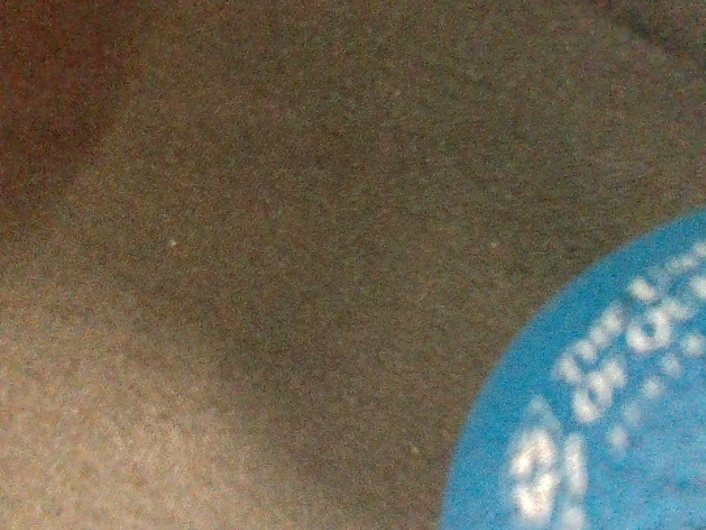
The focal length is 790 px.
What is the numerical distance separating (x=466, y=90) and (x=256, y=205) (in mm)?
33

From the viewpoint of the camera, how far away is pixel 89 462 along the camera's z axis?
111 mm

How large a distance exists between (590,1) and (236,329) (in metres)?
0.065

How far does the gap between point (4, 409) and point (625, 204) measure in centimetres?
9.0

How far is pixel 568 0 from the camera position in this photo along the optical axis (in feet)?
0.351

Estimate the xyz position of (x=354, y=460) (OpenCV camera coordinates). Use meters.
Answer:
(0.000, 0.027, 0.110)

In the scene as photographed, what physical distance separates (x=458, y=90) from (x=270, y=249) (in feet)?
0.111

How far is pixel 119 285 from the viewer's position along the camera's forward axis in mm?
110

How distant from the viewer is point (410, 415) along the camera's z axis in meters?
0.110

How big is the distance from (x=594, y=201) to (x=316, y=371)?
44mm

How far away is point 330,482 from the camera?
0.110 m

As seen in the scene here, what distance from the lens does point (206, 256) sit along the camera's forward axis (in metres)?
0.110

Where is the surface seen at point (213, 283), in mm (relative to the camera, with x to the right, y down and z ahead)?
(-19, 3, 110)

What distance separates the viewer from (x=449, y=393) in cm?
10.9

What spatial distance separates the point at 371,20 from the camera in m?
0.108

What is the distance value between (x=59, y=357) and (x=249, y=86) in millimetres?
46

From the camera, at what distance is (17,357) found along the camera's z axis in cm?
11.1

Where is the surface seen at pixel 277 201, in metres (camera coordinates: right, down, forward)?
(-0.010, -0.009, 0.109)
